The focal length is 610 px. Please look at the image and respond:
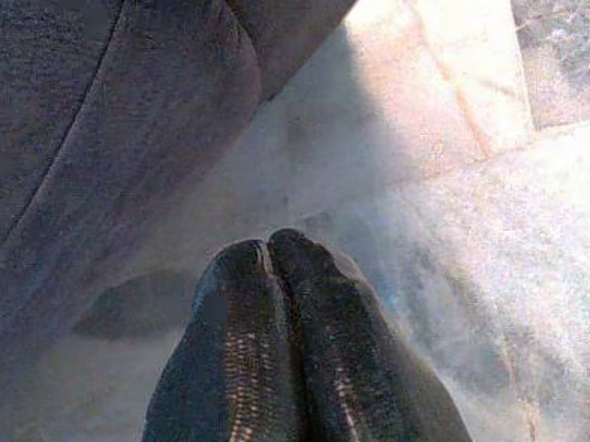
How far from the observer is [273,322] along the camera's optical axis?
0.229 ft

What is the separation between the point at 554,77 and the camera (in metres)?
0.660

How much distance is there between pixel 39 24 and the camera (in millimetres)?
206

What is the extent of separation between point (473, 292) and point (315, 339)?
603 millimetres

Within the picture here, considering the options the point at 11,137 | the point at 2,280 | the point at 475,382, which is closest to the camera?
the point at 11,137

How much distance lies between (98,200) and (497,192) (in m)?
0.493

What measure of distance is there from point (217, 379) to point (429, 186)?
610 millimetres

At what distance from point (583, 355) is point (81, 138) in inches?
22.51

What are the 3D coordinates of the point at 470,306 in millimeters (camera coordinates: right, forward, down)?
(176, 642, 87)

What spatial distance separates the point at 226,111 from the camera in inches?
11.71

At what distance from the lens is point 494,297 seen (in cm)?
64.2

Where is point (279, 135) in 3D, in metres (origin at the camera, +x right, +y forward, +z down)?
(-0.019, 0.662, -0.092)

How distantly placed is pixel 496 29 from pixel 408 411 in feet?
2.211

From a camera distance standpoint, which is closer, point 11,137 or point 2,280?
point 11,137

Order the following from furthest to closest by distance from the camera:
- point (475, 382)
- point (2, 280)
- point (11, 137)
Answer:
point (475, 382)
point (2, 280)
point (11, 137)

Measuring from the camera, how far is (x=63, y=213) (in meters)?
0.241

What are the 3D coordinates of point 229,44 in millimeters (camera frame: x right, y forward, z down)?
(-29, 268, -78)

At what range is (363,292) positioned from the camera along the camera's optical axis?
7.7cm

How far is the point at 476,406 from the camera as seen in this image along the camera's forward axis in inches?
25.03

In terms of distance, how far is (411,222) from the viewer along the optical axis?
2.134ft

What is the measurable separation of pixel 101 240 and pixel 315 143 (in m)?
0.408

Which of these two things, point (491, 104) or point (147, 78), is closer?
point (147, 78)

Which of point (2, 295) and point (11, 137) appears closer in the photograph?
point (11, 137)
